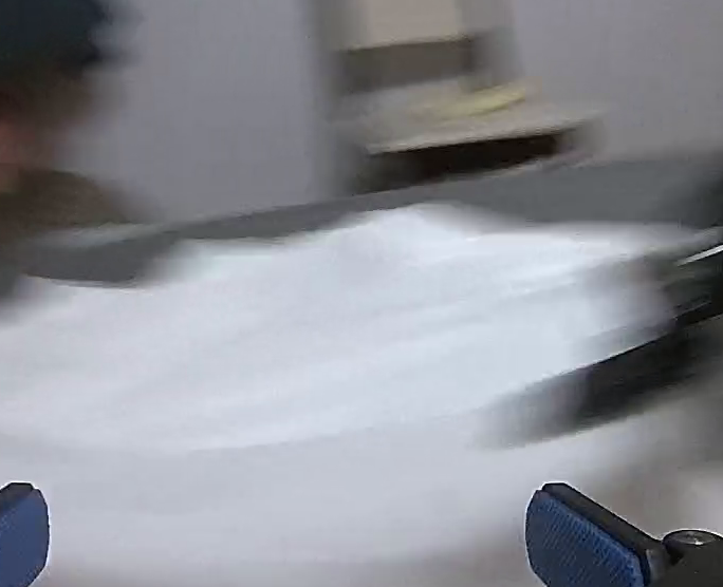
* **point <136, 84> → point <131, 43> length (metres):** 0.09
* **estimated depth of point <452, 233> (metres):** 0.58
* **depth of point <372, 33> (metres):** 1.68
* **lens-to-point <109, 151> distance (metres):** 1.70
